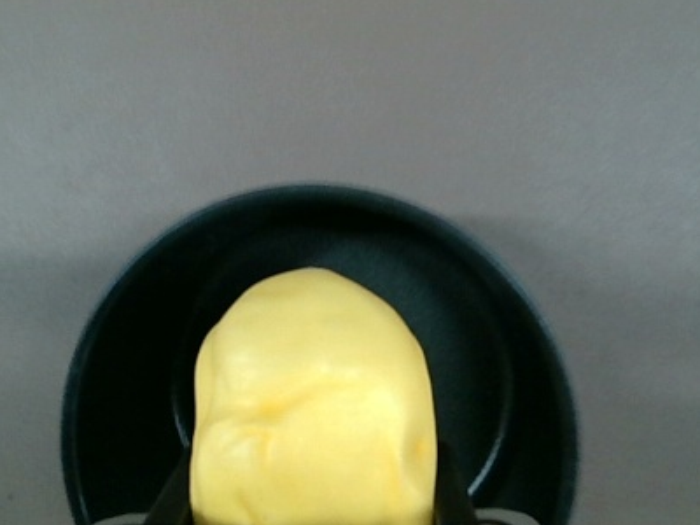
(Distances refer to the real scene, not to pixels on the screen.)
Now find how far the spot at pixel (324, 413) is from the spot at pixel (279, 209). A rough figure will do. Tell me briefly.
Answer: approx 127 millimetres
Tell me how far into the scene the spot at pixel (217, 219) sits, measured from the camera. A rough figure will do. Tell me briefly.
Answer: Its depth is about 225 millimetres.
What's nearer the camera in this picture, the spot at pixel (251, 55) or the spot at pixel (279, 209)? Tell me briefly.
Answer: The spot at pixel (279, 209) is nearer the lens.
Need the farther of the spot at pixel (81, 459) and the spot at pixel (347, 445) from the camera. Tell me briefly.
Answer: The spot at pixel (81, 459) is the more distant one.
